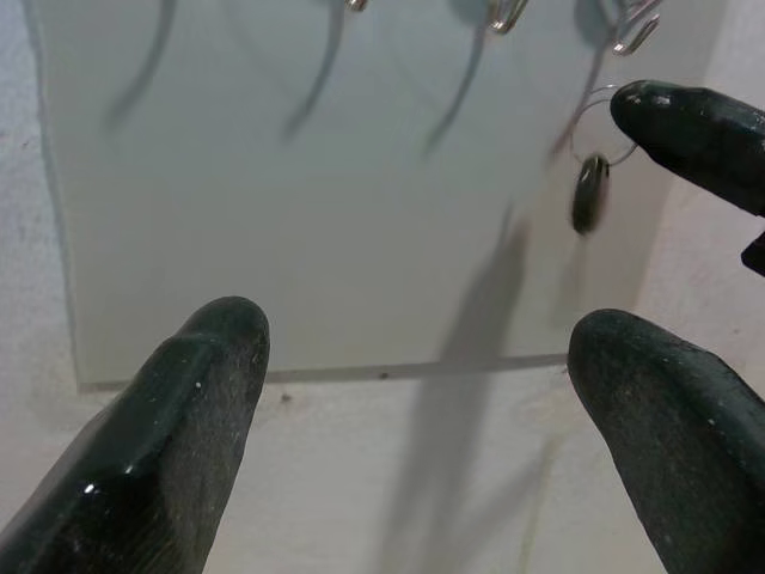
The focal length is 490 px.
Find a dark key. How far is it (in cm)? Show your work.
Position in the image: (588, 193)
Edges: (580, 233), (600, 154)
Apparent size = √((600 - 580)² + (233 - 154)²) = 81 px
Actual size ≈ 4.1 cm
Depth = focal length · actual size / apparent size = 490 · 4.1 / 81 = 24.8 cm
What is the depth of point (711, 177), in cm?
16.7
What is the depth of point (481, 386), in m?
0.287
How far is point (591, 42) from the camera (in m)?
0.222
